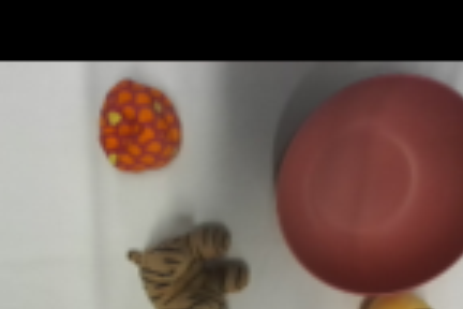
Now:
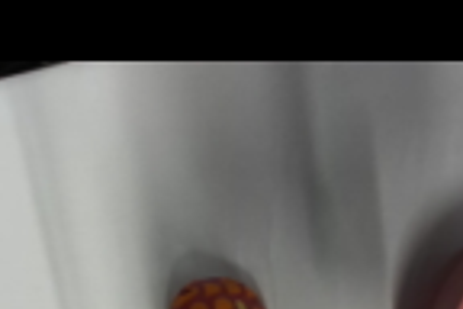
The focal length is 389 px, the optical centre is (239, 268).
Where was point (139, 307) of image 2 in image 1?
[90, 101]
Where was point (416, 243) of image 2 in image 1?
[301, 100]
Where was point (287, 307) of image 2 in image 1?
[199, 128]
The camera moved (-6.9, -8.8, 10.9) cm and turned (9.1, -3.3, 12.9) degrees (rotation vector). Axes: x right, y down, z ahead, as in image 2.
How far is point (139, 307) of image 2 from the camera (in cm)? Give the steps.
In image 1: (90, 101)
Lens distortion: small
Corrected for the turn = (90, 101) rotated by (-9.1, 3.3, -12.9) degrees = (97, 204)
Parallax in y = 204 - 307 = -103 px
Pixels from centre = 204 - 268 = -64 px
Depth = (focal length * move down - pixels from centre * move ahead) / parallax = (389 * (-8.8) - (-64) * 10.9) / (-103) = (-3423.2 - (-697.6)) / (-103) = -2725.6 / (-103) = 26.5 cm
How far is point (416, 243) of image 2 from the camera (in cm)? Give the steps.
In image 1: (301, 100)
Lens distortion: small
Corrected for the turn = (301, 100) rotated by (-9.1, 3.3, -12.9) degrees = (289, 156)
Parallax in x = 289 - 416 = -127 px
Pixels from centre = 289 - 239 = 50 px
Depth = (focal length * move right - pixels from centre * move ahead) / parallax = (389 * (-6.9) - 50 * 10.9) / (-127) = (-2684.1 - 545) / (-127) = -3229.1 / (-127) = 25.4 cm
